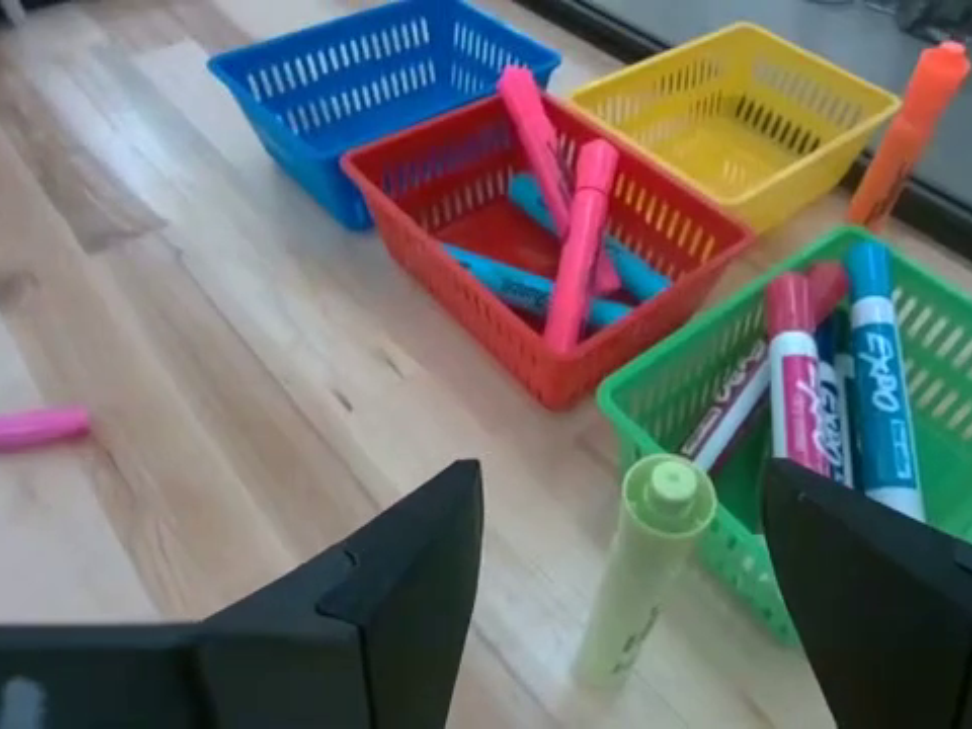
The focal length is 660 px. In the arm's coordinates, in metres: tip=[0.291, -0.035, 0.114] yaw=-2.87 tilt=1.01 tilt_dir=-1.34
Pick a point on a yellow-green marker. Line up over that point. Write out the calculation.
Yellow-green marker: pixel (632, 568)
Going straight down, the gripper lands at: (560, 672)
Offset right in the image ≈ 0.007 m
Offset up in the image ≈ 0.000 m
Image right, in the arm's axes = (cos(yaw), sin(yaw)) = (cos(-2.87), sin(-2.87)) = (-0.963, -0.268)
Image up, in the arm's axes = (-sin(yaw), cos(yaw)) = (0.268, -0.963)
Move = offset right × image right + offset up × image up = 0.007 × (-0.963, -0.268) + 0.000 × (0.268, -0.963) = (-0.007, -0.002) m
Goal = tip + move = (0.291, -0.035) + (-0.007, -0.002) = (0.284, -0.037) m
Distance to move = √((-0.007)² + (-0.002)²) = 0.007 m
Lined up before the move (within 0.02 m)? 0.007 < 0.02, so yes
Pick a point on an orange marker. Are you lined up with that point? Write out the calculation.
Orange marker: pixel (906, 132)
Going straight down, the gripper lands at: (560, 672)
Offset right in the image ≈ 0.137 m
Offset up in the image ≈ 0.192 m
Image right, in the arm's axes = (cos(yaw), sin(yaw)) = (cos(-2.87), sin(-2.87)) = (-0.963, -0.268)
Image up, in the arm's axes = (-sin(yaw), cos(yaw)) = (0.268, -0.963)
Move = offset right × image right + offset up × image up = 0.137 × (-0.963, -0.268) + 0.192 × (0.268, -0.963) = (-0.080, -0.222) m
Goal = tip + move = (0.291, -0.035) + (-0.080, -0.222) = (0.211, -0.257) m
Distance to move = √((-0.080)² + (-0.222)²) = 0.236 m
Lined up (within 0.02 m)? 0.236 ≥ 0.02, so no
